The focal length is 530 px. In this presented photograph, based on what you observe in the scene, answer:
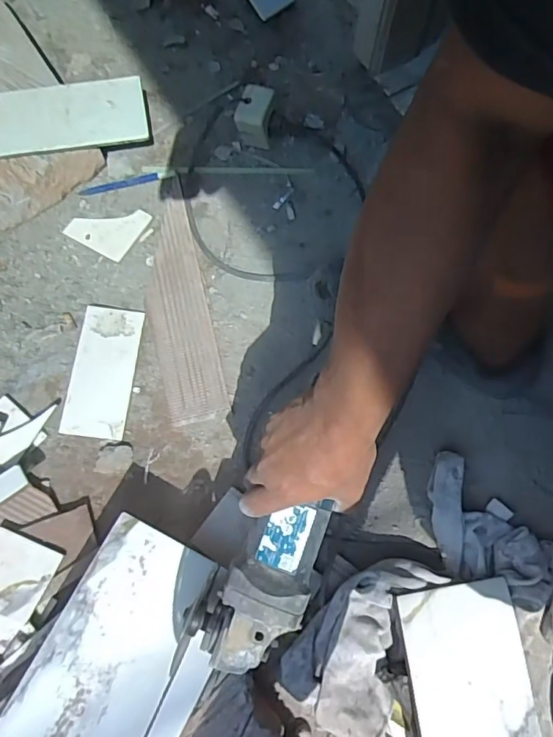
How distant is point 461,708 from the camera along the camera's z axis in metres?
0.502

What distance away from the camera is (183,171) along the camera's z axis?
745 mm

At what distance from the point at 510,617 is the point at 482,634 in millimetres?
34

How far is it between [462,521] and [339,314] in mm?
319

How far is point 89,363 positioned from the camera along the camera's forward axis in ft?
2.165

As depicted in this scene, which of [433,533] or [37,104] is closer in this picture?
[433,533]

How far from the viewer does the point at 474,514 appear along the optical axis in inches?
22.67

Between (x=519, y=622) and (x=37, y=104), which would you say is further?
(x=37, y=104)

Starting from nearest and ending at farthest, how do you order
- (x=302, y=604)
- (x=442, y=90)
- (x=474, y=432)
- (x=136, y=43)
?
(x=442, y=90) → (x=302, y=604) → (x=474, y=432) → (x=136, y=43)

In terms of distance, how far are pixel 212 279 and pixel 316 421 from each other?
0.341 meters

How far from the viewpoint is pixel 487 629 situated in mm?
527

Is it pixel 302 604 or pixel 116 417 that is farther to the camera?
pixel 116 417

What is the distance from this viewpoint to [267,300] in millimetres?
692

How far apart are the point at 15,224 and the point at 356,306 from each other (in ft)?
1.790

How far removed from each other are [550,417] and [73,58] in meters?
0.833

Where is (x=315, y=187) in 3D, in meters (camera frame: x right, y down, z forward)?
(0.054, -0.251, 0.732)

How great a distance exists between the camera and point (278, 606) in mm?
433

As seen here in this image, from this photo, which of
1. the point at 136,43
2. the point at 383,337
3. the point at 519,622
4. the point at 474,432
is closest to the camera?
the point at 383,337

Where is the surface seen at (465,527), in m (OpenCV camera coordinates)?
(0.205, 0.173, 0.573)

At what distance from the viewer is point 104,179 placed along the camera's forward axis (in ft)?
2.439

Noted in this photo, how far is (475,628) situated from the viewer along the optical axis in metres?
0.524

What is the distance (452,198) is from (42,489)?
0.532m

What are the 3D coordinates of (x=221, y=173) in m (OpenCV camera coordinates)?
(-0.078, -0.276, 0.746)
